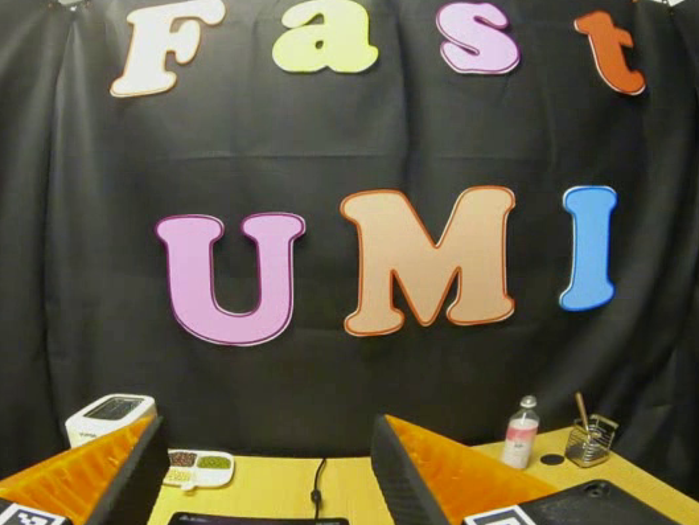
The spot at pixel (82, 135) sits 81.0 centimetres from the camera.
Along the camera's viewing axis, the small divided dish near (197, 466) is 71.1 centimetres out.
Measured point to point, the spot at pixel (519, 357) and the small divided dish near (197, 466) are 70.3 centimetres apart.
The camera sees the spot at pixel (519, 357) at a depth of 84.0 centimetres.
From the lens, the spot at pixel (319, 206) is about 80.8 centimetres away.
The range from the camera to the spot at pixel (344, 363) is 81.4 centimetres.
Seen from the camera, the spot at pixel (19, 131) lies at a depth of 70.5 centimetres.
